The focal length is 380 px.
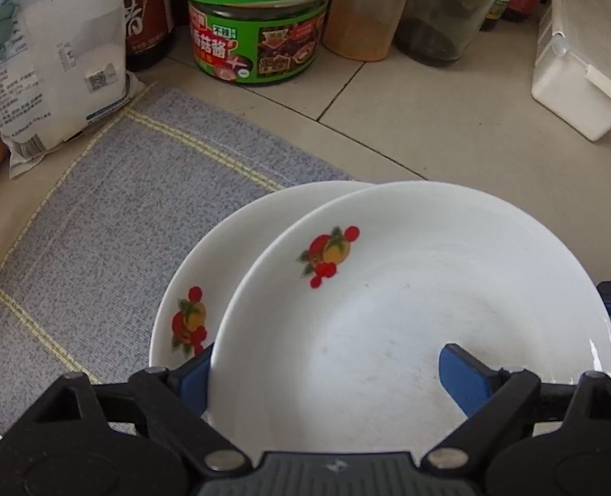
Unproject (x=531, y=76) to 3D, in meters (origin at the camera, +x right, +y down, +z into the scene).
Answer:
(0.228, -0.181, 0.311)

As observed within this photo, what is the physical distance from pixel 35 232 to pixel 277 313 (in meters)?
0.166

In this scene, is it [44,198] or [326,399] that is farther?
[44,198]

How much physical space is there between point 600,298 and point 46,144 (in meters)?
0.323

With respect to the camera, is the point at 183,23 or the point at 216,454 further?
the point at 183,23

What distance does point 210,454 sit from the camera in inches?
2.42

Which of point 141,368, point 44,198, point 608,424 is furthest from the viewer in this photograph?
point 44,198

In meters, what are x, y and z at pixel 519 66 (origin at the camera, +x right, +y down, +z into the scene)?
(0.216, -0.190, 0.313)

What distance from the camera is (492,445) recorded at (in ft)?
0.195

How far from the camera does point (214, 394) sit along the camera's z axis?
0.120m

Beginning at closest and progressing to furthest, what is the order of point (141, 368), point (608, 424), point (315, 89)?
point (608, 424) < point (141, 368) < point (315, 89)

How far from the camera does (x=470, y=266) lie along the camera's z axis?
15.6 centimetres

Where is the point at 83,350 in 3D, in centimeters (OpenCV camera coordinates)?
(-11.8, 5.2, 17.0)

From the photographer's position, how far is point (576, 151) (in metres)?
0.277

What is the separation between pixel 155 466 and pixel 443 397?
12.4 centimetres

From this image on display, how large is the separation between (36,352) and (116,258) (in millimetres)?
73

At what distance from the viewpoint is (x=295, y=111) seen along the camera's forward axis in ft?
0.807

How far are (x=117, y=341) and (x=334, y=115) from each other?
0.194 meters

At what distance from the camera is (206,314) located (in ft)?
0.544

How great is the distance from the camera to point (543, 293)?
14.6 centimetres

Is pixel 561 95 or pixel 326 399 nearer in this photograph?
pixel 326 399

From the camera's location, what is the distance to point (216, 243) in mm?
166

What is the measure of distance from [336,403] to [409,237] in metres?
0.075
